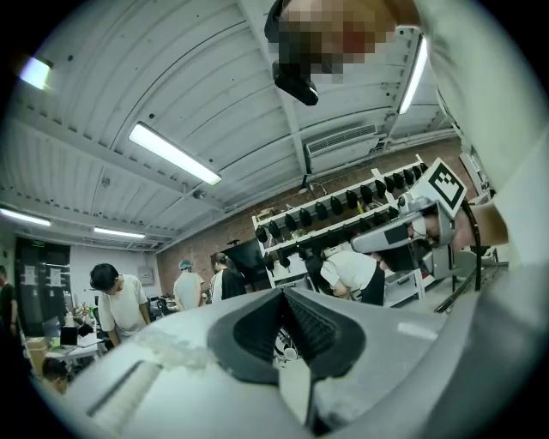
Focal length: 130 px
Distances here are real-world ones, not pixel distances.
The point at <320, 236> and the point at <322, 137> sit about 1.58 m from each other.
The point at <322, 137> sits 1.83 m from the camera.
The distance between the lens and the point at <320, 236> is 1.66 m.
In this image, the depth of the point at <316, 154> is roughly 1.86 m.
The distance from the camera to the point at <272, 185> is 2.83 m.
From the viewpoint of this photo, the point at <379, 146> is 1.91 m away.
